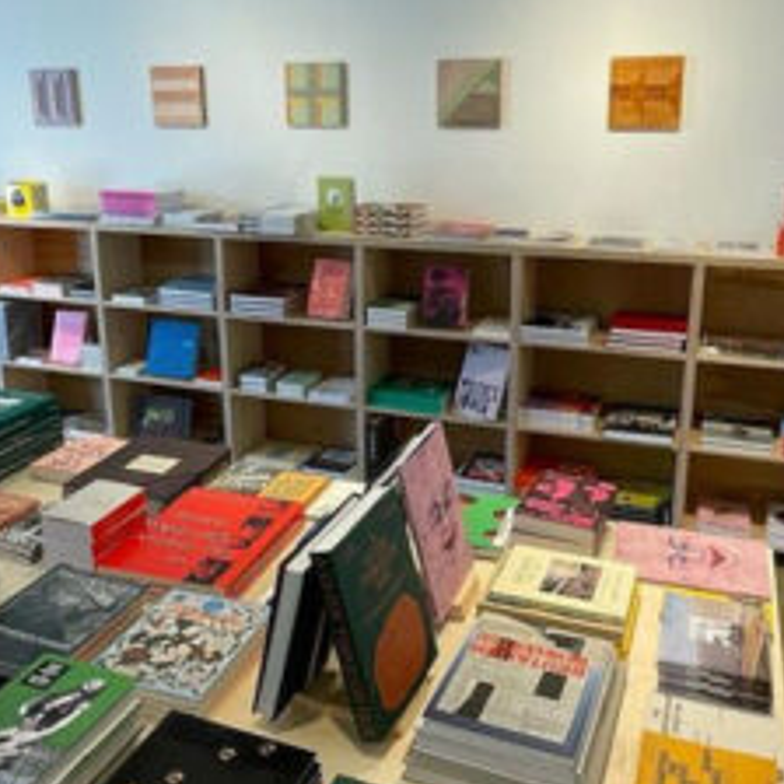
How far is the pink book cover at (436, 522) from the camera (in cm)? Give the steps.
Edge pixels: (414, 437), (455, 606)
Real size: about 32.4 cm
Size in the image = sqrt((455 - 414)^2 + (606 - 437)^2) = 174 px
Focal length: about 880 px
Distance = focal length * real size / size in the image = 880 * 32.4 / 174 = 163.9 cm
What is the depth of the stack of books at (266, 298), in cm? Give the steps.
Edge pixels: (227, 297), (303, 303)
Real size: about 31.9 cm
Size in the image = sqrt((303 - 227)^2 + (303 - 297)^2) = 76 px
Distance = focal length * real size / size in the image = 880 * 31.9 / 76 = 369.4 cm
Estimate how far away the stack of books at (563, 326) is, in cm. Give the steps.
Edge pixels: (519, 325), (597, 330)
Real size: about 29.2 cm
Size in the image = sqrt((597 - 519)^2 + (330 - 325)^2) = 78 px
Distance = focal length * real size / size in the image = 880 * 29.2 / 78 = 329.4 cm
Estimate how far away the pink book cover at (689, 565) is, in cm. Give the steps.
Edge pixels: (604, 546), (774, 571)
Real size: about 35.6 cm
Size in the image = sqrt((774 - 604)^2 + (571 - 546)^2) = 172 px
Distance = focal length * real size / size in the image = 880 * 35.6 / 172 = 182.1 cm
